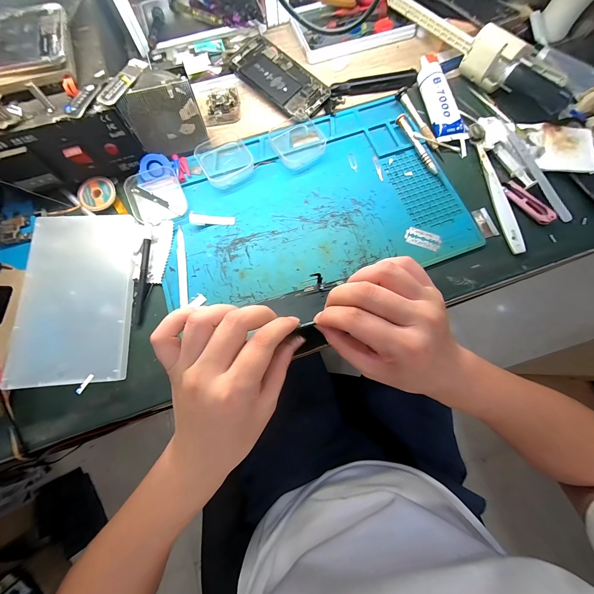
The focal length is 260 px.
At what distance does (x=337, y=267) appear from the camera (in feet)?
0.999

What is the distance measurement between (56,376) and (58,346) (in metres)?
0.030

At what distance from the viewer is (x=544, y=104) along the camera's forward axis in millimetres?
332

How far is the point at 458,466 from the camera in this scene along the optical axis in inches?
18.23

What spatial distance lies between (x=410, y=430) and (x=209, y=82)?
0.638m

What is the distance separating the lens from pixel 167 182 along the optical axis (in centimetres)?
32.9

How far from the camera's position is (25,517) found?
0.828 metres

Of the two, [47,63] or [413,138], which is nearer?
[47,63]

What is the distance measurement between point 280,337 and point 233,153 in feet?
0.915

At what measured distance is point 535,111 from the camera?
343mm

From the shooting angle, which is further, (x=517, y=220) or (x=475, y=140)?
(x=475, y=140)

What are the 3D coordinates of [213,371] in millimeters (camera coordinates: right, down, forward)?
(-56, 50, 175)

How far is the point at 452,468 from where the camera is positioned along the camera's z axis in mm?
447

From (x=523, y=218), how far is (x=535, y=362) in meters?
0.951

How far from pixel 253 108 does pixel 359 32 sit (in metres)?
0.219

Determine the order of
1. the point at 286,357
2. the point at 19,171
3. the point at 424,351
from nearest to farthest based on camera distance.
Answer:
1. the point at 424,351
2. the point at 286,357
3. the point at 19,171

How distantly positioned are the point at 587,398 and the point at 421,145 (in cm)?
89.0

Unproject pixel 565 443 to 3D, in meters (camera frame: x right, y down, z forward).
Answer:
(0.239, 0.130, 0.231)

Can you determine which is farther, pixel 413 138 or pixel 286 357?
pixel 413 138

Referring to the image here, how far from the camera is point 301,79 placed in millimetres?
365

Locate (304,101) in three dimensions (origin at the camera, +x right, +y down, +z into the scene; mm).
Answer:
(10, -275, 363)

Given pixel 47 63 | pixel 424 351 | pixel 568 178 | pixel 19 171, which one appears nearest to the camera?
pixel 424 351

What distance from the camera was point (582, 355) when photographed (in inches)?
32.74
